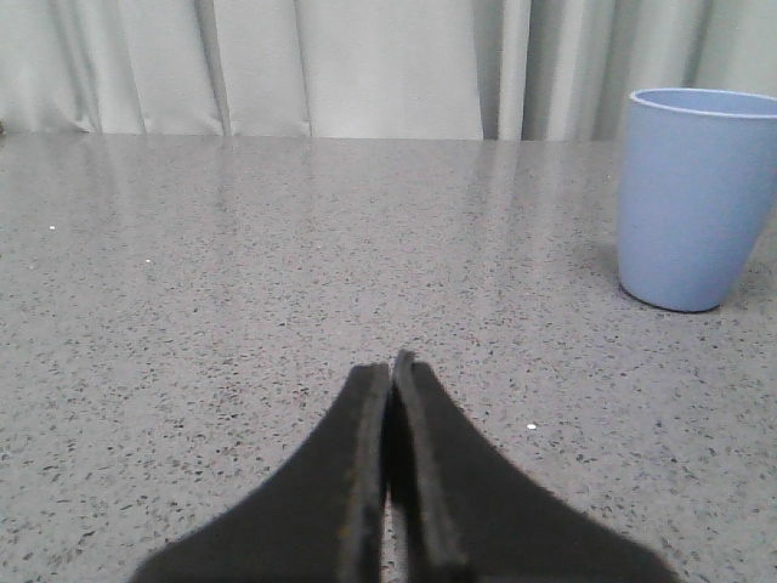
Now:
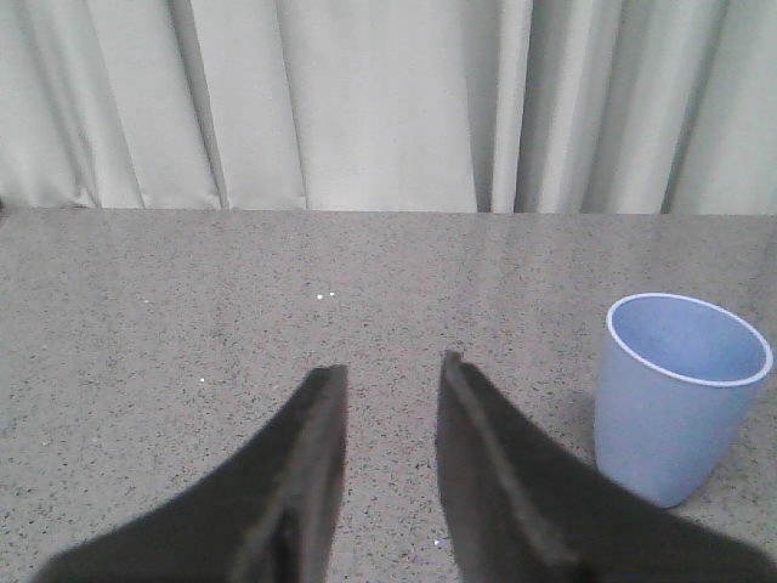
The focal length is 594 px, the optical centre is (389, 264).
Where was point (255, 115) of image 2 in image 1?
[260, 30]
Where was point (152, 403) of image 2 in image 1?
[147, 247]
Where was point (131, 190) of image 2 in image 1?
[133, 114]
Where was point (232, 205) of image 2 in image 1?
[234, 131]
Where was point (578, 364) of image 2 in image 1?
[595, 227]
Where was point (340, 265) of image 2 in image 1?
[345, 168]
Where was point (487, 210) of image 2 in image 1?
[494, 137]
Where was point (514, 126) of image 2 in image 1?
[519, 48]
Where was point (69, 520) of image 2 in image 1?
[53, 318]
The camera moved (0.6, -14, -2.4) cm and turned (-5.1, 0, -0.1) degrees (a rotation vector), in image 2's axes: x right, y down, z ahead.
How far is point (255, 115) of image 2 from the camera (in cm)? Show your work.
Match in image 1: (260, 30)
Lens distortion: small
Corrected for the turn = (260, 30) rotated by (5.1, 0, 0.1) degrees = (255, -34)
Parallax in y = -34 − 115 = -149 px
Pixels from centre = -34 − 264 = -298 px
Depth = (focal length × move down − pixels from centre × move ahead) ÷ parallax = (594 × (-14) − (-298) × (-2.4)) ÷ (-149) = (-8316 − 715.2) ÷ (-149) = -9031.2 ÷ (-149) = 60.6 cm
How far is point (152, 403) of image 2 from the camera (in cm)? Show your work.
Match in image 1: (147, 247)
Lens distortion: small
Corrected for the turn = (147, 247) rotated by (5.1, 0, 0.1) degrees = (145, 193)
Parallax in y = 193 − 403 = -210 px
Pixels from centre = 193 − 264 = -71 px
Depth = (focal length × move down − pixels from centre × move ahead) ÷ parallax = (594 × (-14) − (-71) × (-2.4)) ÷ (-210) = (-8316 − 170.4) ÷ (-210) = -8486.4 ÷ (-210) = 40.4 cm
